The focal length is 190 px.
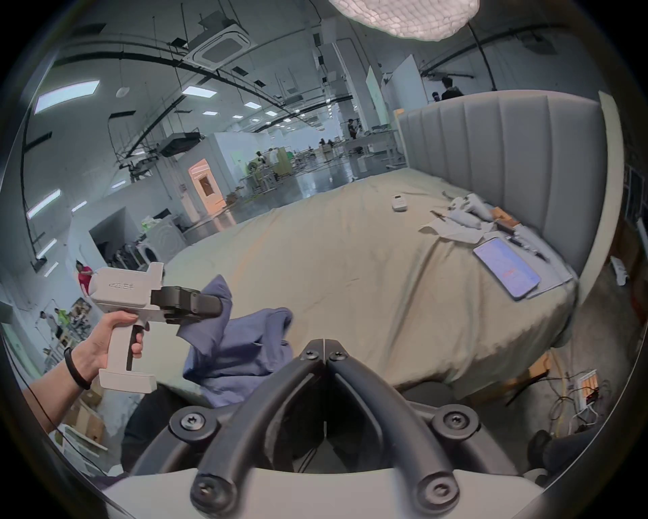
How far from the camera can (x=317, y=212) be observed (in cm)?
86.3

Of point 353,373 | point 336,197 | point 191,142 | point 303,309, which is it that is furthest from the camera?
point 191,142

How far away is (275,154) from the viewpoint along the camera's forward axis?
609.8 centimetres

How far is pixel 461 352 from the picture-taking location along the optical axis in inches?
8.34

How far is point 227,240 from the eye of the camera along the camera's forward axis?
101.7 centimetres

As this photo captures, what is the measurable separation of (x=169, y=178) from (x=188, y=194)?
3.589 ft

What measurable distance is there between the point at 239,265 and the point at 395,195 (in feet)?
2.253

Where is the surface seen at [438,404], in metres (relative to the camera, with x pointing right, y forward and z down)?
(0.153, 0.179, 0.195)

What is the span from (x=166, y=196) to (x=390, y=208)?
8.433 m

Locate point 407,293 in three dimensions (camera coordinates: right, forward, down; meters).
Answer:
(0.158, 0.339, 0.063)

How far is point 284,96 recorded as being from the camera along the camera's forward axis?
18.068 ft

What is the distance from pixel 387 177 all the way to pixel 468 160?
545 millimetres

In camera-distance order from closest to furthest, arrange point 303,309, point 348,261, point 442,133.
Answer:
point 303,309, point 348,261, point 442,133

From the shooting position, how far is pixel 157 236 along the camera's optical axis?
2141 mm

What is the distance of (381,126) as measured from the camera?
2.975 metres

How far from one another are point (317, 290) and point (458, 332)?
0.988 ft

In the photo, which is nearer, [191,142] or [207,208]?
[191,142]

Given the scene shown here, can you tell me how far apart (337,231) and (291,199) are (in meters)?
3.356

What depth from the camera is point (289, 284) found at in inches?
19.13

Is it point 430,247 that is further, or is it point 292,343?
point 430,247

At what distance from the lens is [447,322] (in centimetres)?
26.1

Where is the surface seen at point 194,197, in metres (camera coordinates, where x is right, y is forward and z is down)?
(-5.273, 6.363, -2.533)

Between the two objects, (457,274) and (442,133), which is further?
(442,133)
